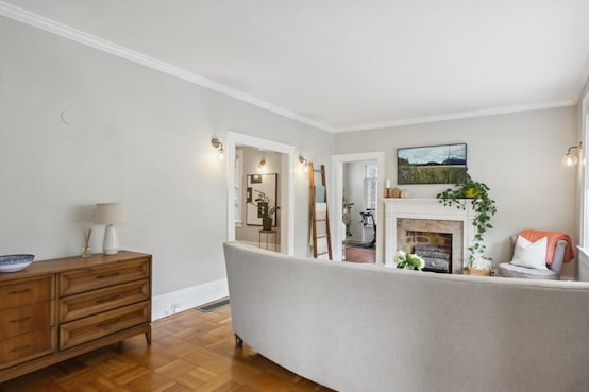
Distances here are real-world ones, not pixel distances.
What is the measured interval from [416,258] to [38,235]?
2973mm

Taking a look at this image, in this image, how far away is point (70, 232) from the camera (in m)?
2.74

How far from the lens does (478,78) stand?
3.53 m

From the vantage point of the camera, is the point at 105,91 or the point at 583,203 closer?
the point at 105,91

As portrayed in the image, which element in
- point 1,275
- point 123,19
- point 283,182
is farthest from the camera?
point 283,182

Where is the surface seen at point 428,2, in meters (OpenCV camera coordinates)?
(0.90, -1.29, 2.16)

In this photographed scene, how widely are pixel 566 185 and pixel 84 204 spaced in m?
5.55

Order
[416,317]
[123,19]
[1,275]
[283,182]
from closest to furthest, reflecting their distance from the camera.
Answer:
[416,317] → [1,275] → [123,19] → [283,182]

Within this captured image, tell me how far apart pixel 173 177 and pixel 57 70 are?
132cm

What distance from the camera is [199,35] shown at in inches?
108

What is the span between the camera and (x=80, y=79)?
280cm

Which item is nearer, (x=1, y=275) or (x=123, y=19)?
(x=1, y=275)

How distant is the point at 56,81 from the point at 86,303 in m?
1.74

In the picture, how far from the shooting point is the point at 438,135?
5.20m

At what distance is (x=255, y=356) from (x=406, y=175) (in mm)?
3970

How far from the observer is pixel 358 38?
2702 mm

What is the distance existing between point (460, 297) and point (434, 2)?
1.89 meters

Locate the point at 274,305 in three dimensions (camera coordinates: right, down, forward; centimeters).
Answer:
(-12, 71, 216)

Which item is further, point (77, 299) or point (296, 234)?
point (296, 234)

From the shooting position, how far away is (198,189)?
3.78 m

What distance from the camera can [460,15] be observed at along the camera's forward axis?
2300mm

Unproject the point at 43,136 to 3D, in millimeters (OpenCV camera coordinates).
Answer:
(-1922, -457, 2584)

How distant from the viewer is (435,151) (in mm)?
5200
